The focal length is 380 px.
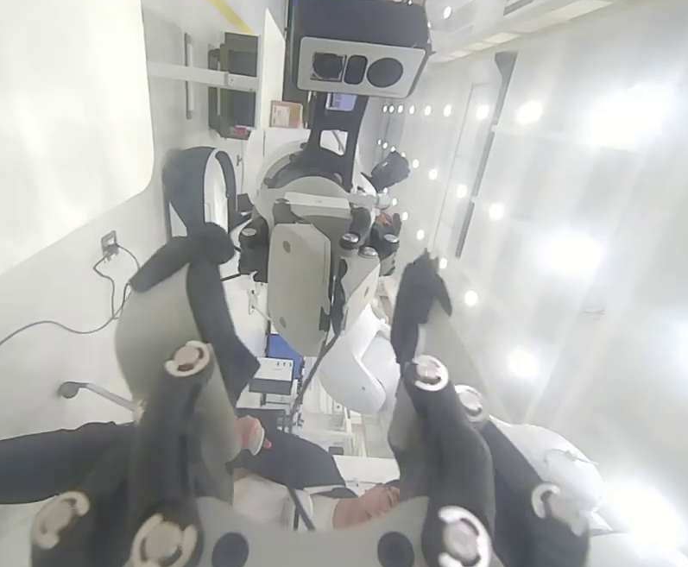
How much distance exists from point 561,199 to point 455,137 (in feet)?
7.239

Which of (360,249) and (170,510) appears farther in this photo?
(360,249)

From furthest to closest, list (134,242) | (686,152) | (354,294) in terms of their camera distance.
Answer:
1. (686,152)
2. (134,242)
3. (354,294)

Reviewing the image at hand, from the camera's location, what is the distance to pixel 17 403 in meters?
1.209

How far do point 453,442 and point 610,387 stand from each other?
5531 millimetres

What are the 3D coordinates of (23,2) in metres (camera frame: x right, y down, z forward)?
(-0.242, -0.212, 0.274)

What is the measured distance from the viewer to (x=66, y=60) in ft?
1.075

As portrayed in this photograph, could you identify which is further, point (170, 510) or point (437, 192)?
point (437, 192)

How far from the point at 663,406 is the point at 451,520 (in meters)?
5.354

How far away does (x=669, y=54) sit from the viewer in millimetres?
4228

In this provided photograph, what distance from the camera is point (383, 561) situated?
59 millimetres

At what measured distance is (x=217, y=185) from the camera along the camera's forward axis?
7.818ft

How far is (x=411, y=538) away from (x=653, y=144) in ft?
18.437

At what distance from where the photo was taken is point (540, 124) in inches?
207.86

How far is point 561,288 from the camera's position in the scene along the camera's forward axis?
4.970 metres

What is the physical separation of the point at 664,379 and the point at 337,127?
522.1 centimetres

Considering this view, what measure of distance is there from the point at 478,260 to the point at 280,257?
6.208 metres

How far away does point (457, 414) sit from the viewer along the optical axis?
8.5 centimetres

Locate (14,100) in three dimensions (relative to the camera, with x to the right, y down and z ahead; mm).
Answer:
(-248, -137, 274)

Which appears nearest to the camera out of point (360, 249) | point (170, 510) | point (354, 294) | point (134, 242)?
point (170, 510)

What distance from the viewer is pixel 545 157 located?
17.039 ft

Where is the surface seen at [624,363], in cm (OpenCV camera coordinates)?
(310.1, 89.1, 449.1)

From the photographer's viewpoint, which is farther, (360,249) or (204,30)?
(204,30)
